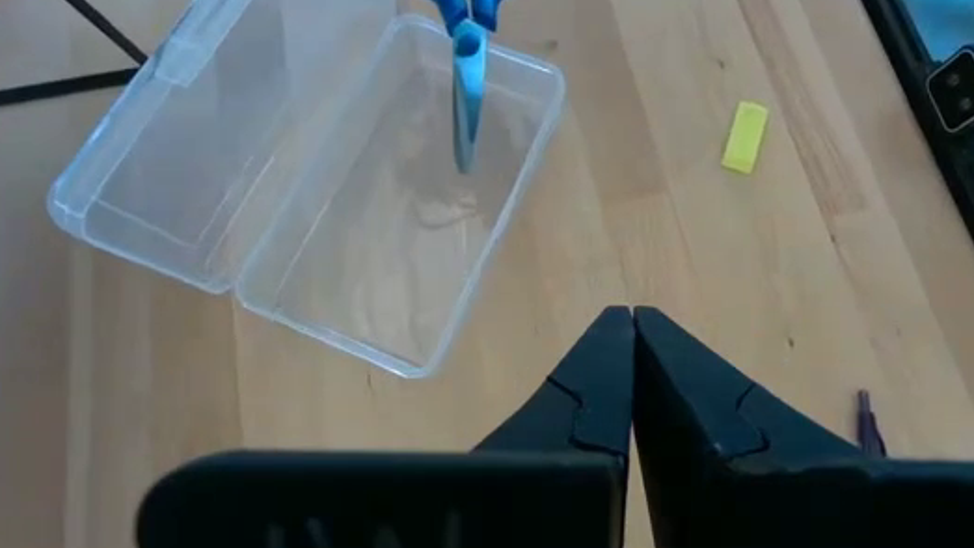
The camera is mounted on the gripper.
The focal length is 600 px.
What's the vertical misalignment between the gripper heading and the blue-handled scissors located at (470, 23), seen in the wrist cam? -> up 51 millimeters
What left-right shift would put the TCP in line with the small yellow-green printed box located at (744, 144)? -> right 103 millimeters
Does the end effector have to travel left to line up with the blue-handled scissors located at (470, 23)? True or false? -> true
tcp to the small yellow-green printed box located at (744, 144) along the approach axis, how far -> ~312 millimeters
Depth of the blue-handled scissors located at (470, 23) from the viewer? -> ~292 millimeters
